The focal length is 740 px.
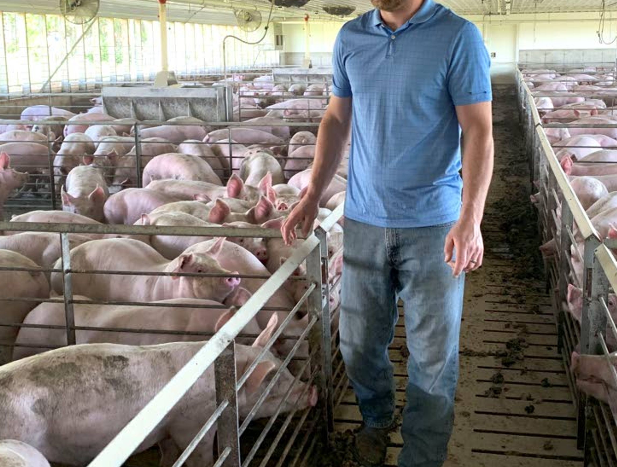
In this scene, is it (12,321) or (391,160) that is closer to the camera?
(391,160)

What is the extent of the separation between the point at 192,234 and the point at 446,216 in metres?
1.05

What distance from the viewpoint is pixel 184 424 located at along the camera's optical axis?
2880mm

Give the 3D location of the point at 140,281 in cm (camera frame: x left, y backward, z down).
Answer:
(93, -424, 26)

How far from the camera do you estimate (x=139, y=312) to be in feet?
12.0

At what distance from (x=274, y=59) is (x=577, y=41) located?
1423 cm

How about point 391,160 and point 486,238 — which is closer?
point 391,160

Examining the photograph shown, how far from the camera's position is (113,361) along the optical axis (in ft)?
9.55

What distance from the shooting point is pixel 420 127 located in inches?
101

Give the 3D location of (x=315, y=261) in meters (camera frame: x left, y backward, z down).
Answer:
(-0.03, -3.17, 0.12)

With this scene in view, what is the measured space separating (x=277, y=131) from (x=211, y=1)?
967 cm

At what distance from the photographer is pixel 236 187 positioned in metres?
5.67

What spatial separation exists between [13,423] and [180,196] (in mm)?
3874

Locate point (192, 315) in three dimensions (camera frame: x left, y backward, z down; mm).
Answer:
(549, -3635, 387)

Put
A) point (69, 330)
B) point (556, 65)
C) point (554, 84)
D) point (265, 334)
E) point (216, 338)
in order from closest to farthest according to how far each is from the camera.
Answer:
point (216, 338), point (265, 334), point (69, 330), point (554, 84), point (556, 65)

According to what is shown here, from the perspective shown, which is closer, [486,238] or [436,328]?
[436,328]

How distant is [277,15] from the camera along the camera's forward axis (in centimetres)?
2777

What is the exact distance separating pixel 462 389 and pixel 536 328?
102cm

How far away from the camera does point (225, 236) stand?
3172 mm

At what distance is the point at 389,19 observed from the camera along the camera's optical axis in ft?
8.52

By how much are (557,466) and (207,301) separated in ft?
5.65

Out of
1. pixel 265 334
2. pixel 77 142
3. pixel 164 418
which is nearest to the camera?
pixel 164 418

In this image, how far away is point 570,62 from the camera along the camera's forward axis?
1102 inches
